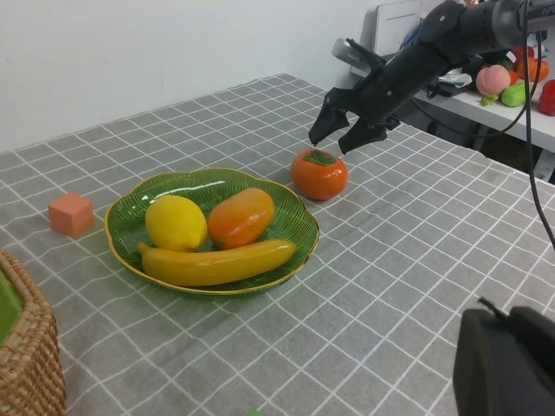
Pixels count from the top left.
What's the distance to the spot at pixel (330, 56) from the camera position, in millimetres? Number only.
1343

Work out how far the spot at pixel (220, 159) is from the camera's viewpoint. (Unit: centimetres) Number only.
86.1

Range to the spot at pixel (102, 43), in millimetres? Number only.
835

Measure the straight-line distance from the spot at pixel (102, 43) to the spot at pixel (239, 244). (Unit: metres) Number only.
0.436

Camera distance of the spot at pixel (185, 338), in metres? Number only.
0.541

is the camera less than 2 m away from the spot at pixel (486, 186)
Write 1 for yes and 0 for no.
1

